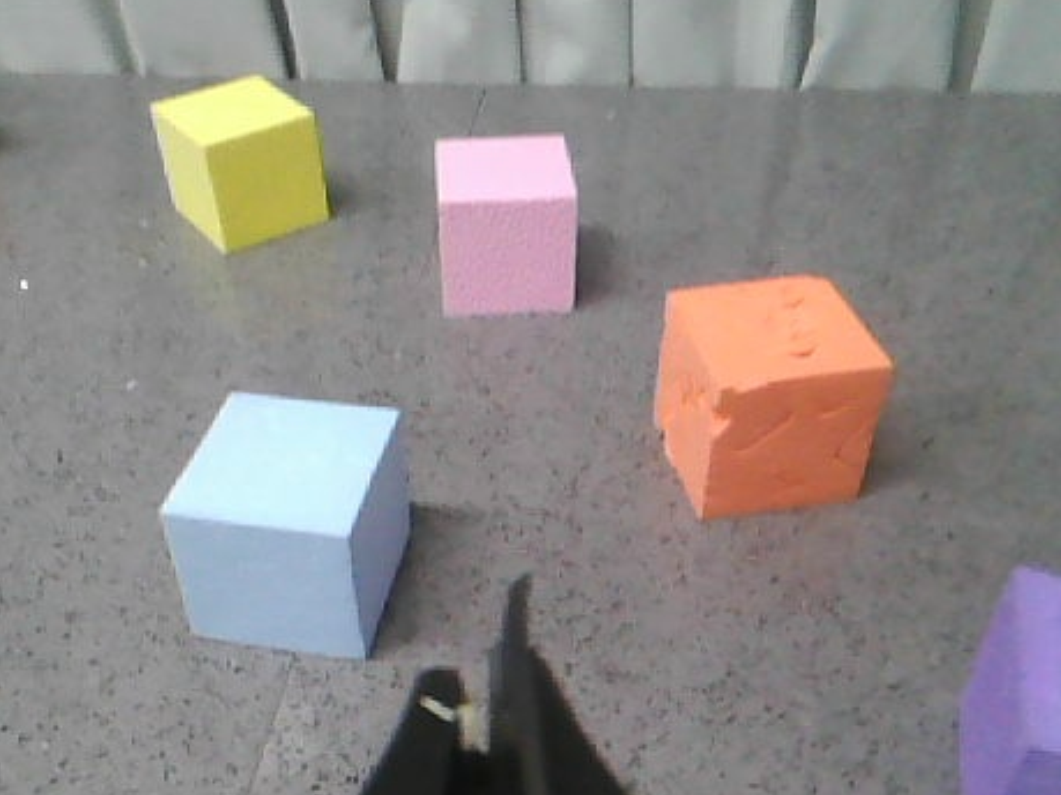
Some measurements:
estimated width of the yellow cube (inches) = 3.2
required jaw opening for the rough block at (505, 190) (inches) = 2.3
the yellow cube z distance from camera (inches) = 21.4
